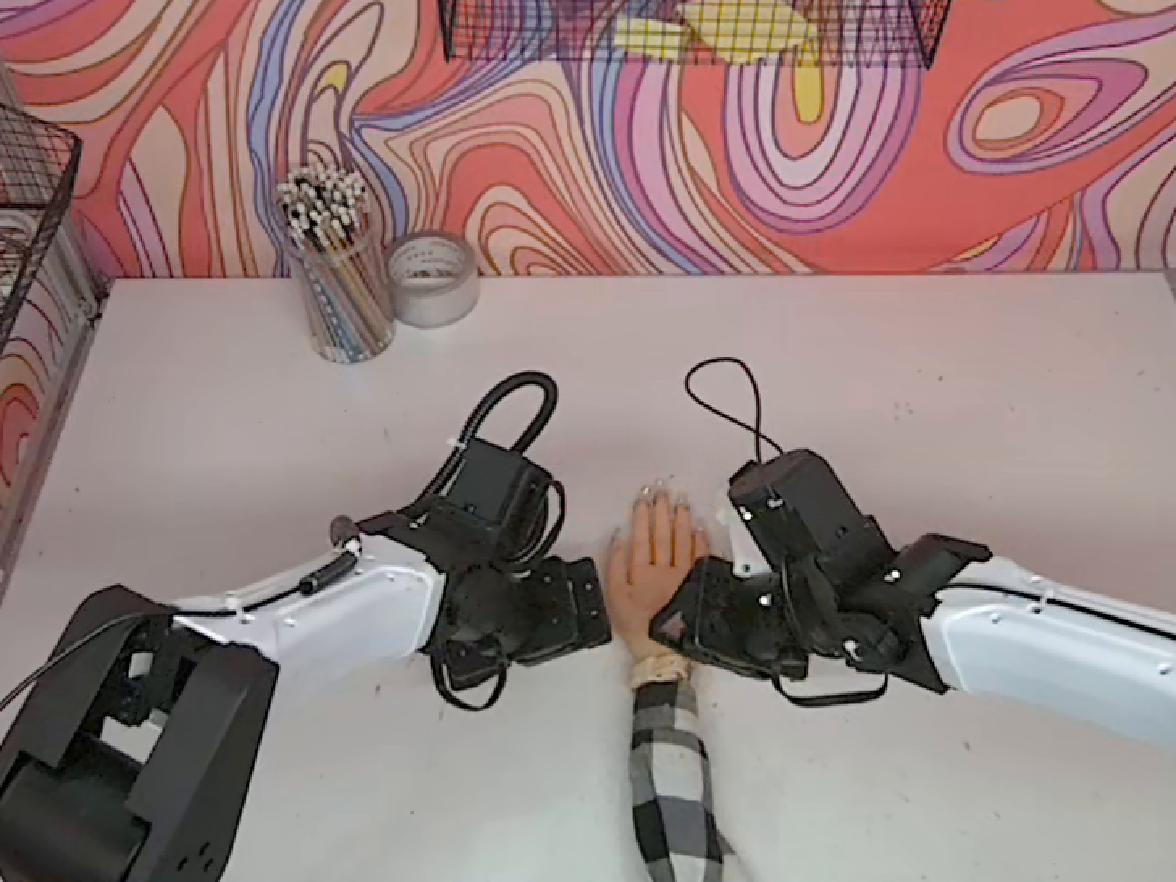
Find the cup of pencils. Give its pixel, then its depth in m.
(344, 278), 1.085 m
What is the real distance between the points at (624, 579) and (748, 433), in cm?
21.0
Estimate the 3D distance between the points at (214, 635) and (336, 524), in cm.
17.6
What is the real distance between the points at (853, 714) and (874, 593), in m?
0.296
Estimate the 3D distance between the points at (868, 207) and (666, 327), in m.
0.240
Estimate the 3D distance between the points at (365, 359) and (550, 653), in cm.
43.2
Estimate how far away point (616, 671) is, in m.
0.947
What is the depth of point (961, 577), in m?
0.644
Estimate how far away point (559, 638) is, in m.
0.841
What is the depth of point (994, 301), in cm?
123.8
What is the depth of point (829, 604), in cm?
68.9
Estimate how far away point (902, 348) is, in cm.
118.8
